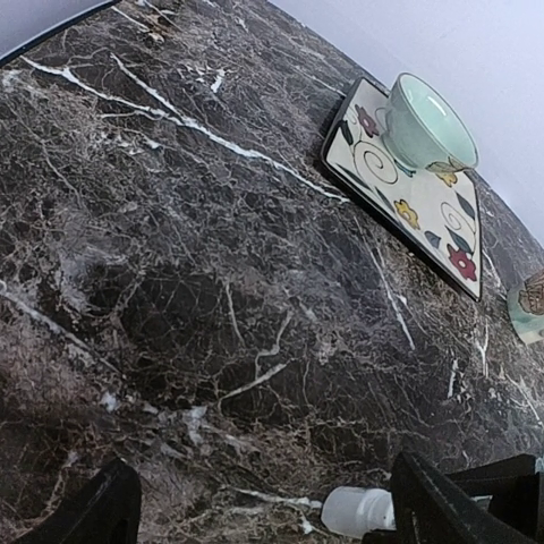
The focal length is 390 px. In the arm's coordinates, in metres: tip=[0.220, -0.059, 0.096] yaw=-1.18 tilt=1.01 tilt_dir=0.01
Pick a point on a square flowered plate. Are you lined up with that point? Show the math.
Square flowered plate: pixel (432, 210)
Going straight down, the gripper lands at: (167, 470)
Offset right in the picture: about 0.248 m
Offset up in the picture: about 0.233 m
Picture right, in the arm's axes = (cos(yaw), sin(yaw)) = (cos(-1.18), sin(-1.18)) = (0.381, -0.925)
Picture up, in the arm's axes = (-sin(yaw), cos(yaw)) = (0.925, 0.381)
Move = offset right * picture right + offset up * picture up = 0.248 * (0.381, -0.925) + 0.233 * (0.925, 0.381) = (0.310, -0.141) m
Target = tip + move = (0.220, -0.059) + (0.310, -0.141) = (0.530, -0.200) m
Length of the move = sqrt(0.310^2 + (-0.141)^2) = 0.341 m
Lined up (within 0.02 m)? 0.341 >= 0.02, so no
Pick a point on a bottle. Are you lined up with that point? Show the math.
Bottle: pixel (354, 510)
Going straight down, the gripper lands at: (167, 470)
Offset right in the picture: about 0.088 m
Offset up in the picture: about -0.023 m
Picture right, in the arm's axes = (cos(yaw), sin(yaw)) = (cos(-1.18), sin(-1.18)) = (0.381, -0.925)
Picture up, in the arm's axes = (-sin(yaw), cos(yaw)) = (0.925, 0.381)
Move = offset right * picture right + offset up * picture up = 0.088 * (0.381, -0.925) + (-0.023) * (0.925, 0.381) = (0.012, -0.090) m
Target = tip + move = (0.220, -0.059) + (0.012, -0.090) = (0.232, -0.149) m
Length of the move = sqrt(0.012^2 + (-0.090)^2) = 0.091 m
Lined up (within 0.02 m)? 0.091 >= 0.02, so no
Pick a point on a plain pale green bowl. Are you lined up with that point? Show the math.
Plain pale green bowl: pixel (427, 136)
Going straight down, the gripper lands at: (167, 470)
Offset right in the picture: about 0.183 m
Offset up in the picture: about 0.253 m
Picture right, in the arm's axes = (cos(yaw), sin(yaw)) = (cos(-1.18), sin(-1.18)) = (0.381, -0.925)
Picture up, in the arm's axes = (-sin(yaw), cos(yaw)) = (0.925, 0.381)
Move = offset right * picture right + offset up * picture up = 0.183 * (0.381, -0.925) + 0.253 * (0.925, 0.381) = (0.304, -0.073) m
Target = tip + move = (0.220, -0.059) + (0.304, -0.073) = (0.524, -0.132) m
Length of the move = sqrt(0.304^2 + (-0.073)^2) = 0.313 m
Lined up (within 0.02 m)? 0.313 >= 0.02, so no
